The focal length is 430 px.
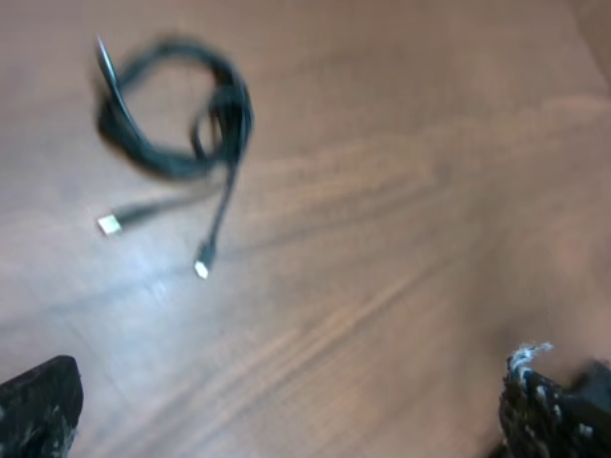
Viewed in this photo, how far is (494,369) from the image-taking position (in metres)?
0.504

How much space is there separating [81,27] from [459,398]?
1.714 ft

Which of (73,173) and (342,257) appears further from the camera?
(342,257)

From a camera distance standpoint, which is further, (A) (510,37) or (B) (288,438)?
(A) (510,37)

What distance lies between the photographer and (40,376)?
0.080 meters

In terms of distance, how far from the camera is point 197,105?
0.410 m

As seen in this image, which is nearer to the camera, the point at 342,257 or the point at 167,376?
the point at 167,376

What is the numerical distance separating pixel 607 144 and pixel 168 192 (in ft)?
2.553

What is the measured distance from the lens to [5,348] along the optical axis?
292mm

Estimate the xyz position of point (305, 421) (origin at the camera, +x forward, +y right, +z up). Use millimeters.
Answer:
(380, 0, -170)

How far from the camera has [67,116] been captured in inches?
13.81

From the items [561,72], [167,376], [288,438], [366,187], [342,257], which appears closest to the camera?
[167,376]

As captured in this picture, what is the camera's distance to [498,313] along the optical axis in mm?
531

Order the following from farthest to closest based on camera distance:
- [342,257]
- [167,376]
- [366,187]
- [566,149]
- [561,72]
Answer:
[561,72], [566,149], [366,187], [342,257], [167,376]

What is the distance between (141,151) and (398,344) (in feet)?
1.021

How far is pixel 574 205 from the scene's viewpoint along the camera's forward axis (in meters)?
0.672

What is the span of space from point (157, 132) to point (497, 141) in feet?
1.544

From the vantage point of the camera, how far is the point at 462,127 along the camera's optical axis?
0.591 m

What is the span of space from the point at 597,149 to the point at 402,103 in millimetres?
432

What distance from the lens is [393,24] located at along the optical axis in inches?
22.78

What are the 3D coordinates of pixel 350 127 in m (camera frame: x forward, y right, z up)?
(0.495, 0.051, 0.116)

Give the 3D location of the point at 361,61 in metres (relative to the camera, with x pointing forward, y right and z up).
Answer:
(0.532, 0.068, 0.205)

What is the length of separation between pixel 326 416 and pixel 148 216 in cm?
23.7
